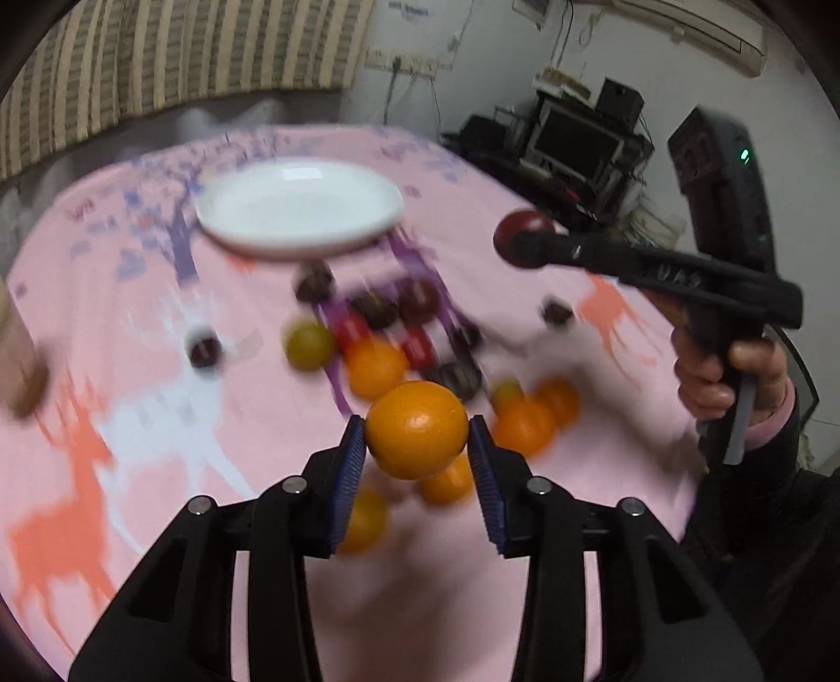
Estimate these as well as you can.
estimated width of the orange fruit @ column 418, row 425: 3.5 centimeters.
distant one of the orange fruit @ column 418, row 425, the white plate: The white plate.
